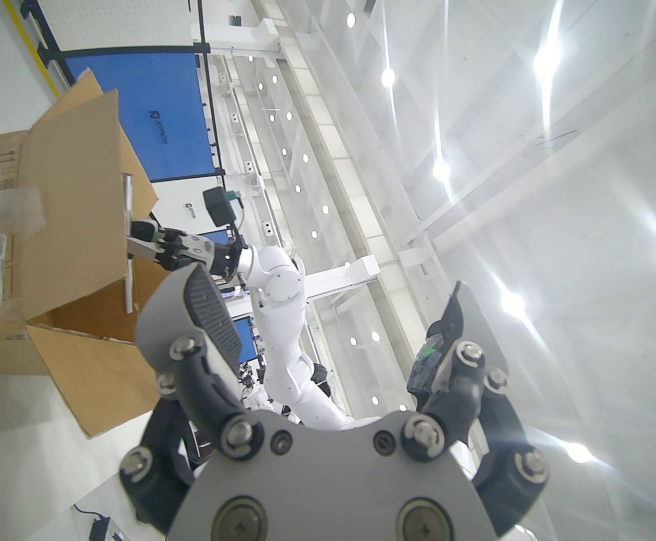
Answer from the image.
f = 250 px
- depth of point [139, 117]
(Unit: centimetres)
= 211
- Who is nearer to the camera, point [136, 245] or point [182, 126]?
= point [136, 245]
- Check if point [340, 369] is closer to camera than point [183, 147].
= no
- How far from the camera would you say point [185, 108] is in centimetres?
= 217
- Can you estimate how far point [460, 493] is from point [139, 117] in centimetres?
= 311
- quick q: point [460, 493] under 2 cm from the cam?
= no
